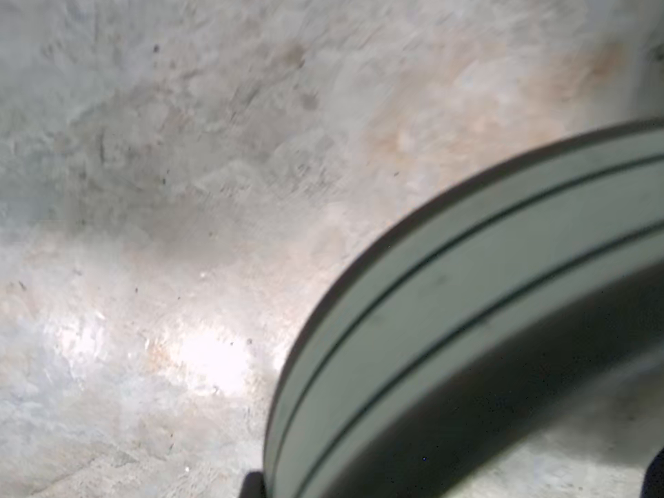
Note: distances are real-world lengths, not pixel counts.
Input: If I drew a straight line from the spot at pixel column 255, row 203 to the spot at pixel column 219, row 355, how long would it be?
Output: 5.2 cm
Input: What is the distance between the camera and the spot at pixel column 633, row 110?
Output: 17.2 cm
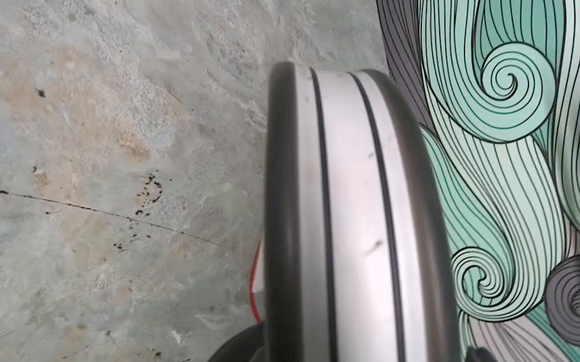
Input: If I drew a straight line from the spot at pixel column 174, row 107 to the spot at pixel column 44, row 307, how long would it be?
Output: 16.0 cm
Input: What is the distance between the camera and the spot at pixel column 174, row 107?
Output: 35.1 cm
